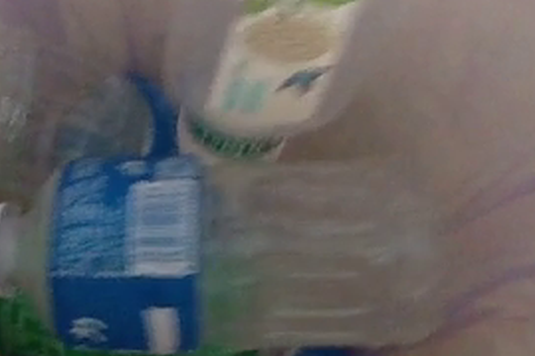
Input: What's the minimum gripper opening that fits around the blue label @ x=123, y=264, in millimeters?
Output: about 47 millimeters
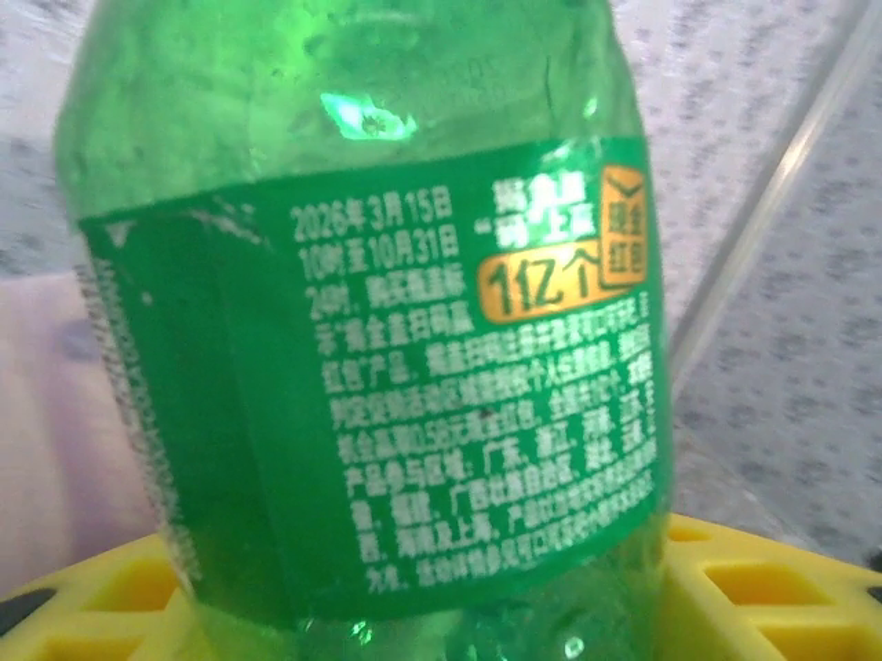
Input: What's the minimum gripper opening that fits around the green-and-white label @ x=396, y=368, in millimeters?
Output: about 60 millimeters
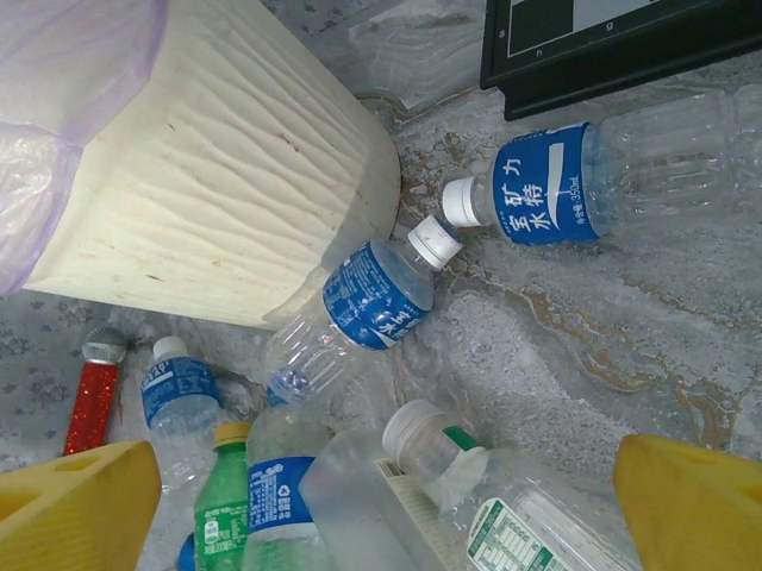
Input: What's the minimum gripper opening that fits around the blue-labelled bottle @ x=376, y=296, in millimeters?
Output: about 62 millimeters
